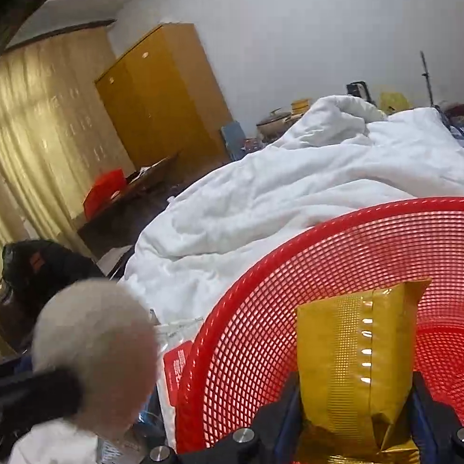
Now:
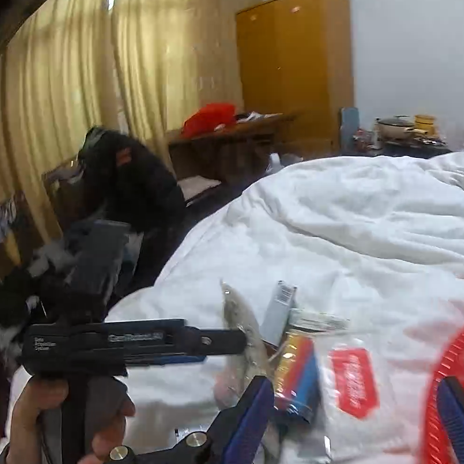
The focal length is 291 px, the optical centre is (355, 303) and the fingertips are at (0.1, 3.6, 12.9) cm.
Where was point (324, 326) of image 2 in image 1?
[170, 333]
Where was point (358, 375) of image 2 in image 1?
[182, 367]
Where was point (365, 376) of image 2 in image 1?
[185, 365]
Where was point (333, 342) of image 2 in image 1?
[169, 345]
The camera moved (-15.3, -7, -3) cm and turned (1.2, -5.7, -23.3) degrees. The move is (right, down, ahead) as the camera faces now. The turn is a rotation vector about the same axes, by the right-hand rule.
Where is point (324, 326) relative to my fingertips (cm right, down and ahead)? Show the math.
Same point in image 1: (170, 333)
Lens distortion: too large to triangulate
Estimated depth ~ 35.8 cm
Right of the camera = (x - centre x) * depth / focal length = (324 - 355) * 35.8 / 291 = -3.8 cm
Down from the camera = (y - centre y) * depth / focal length = (326 - 303) * 35.8 / 291 = 2.8 cm
From the fingertips = (right, down, depth) - fingertips = (-3.8, 2.8, 35.8) - (0.1, 3.6, 12.9) = (-3.9, -0.8, 22.9) cm
Would closing now pinch that exact spot? no
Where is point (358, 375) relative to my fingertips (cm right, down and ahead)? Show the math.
Same point in image 1: (182, 367)
Lens distortion: too large to triangulate
Estimated depth ~ 28.4 cm
Right of the camera ~ 0.3 cm
Down from the camera ~ 7.2 cm
From the fingertips = (right, down, depth) - fingertips = (0.3, 7.2, 28.4) - (0.1, 3.6, 12.9) = (0.2, 3.6, 15.5) cm
Would closing now pinch that exact spot? no
